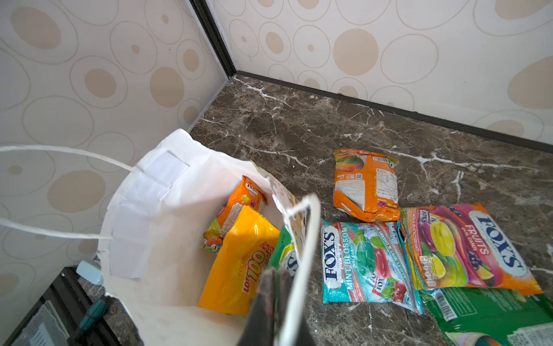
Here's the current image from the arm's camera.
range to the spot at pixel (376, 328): 31.4cm
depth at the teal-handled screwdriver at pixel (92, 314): 40.7cm
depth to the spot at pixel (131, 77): 48.8cm
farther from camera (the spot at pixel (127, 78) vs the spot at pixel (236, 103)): The spot at pixel (236, 103)
